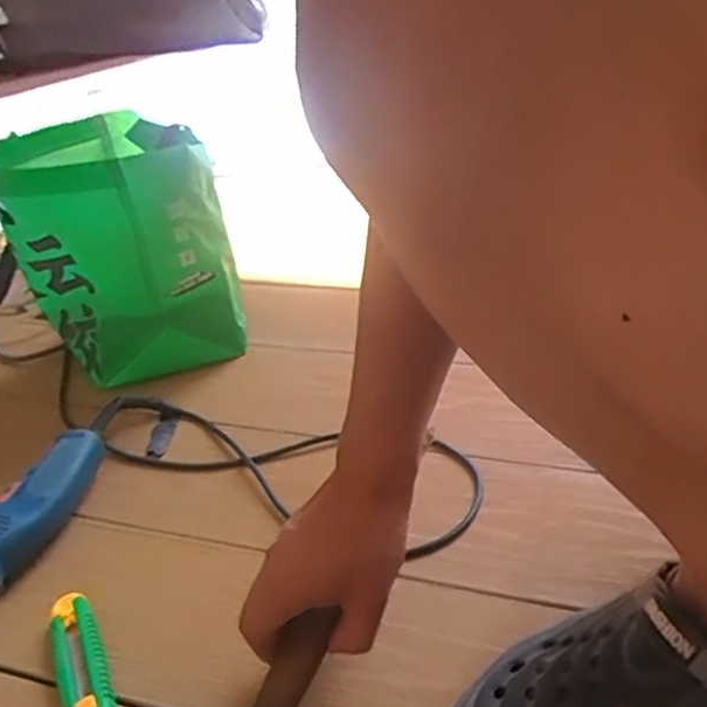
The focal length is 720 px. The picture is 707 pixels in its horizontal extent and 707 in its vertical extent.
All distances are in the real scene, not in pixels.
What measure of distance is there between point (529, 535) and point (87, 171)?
0.532 meters

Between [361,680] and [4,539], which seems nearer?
[361,680]

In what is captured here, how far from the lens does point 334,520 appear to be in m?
0.451

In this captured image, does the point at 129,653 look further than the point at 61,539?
No

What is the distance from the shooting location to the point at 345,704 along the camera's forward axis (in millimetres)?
482

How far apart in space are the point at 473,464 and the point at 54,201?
476mm

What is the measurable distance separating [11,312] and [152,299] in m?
0.339

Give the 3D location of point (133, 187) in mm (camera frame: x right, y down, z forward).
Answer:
(-212, -159, 736)

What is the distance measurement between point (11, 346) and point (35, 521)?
1.348 feet

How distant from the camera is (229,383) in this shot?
2.748 ft

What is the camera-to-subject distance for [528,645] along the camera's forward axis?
0.438 m

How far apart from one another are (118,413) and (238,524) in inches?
8.49

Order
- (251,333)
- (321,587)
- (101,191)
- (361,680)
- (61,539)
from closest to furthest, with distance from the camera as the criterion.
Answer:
(321,587), (361,680), (61,539), (101,191), (251,333)

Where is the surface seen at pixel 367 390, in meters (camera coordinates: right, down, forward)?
(0.010, 0.025, 0.464)

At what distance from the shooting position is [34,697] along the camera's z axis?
515 mm

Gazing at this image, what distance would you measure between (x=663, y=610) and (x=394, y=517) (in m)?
0.163

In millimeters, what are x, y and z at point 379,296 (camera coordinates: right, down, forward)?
(17, -35, 457)

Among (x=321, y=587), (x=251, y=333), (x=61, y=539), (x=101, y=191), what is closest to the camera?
(x=321, y=587)

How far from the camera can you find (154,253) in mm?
765

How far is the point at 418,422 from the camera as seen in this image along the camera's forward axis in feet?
1.486

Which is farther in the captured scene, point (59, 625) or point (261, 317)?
point (261, 317)

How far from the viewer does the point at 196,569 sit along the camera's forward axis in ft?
1.992

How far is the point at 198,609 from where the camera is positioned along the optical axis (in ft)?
1.876
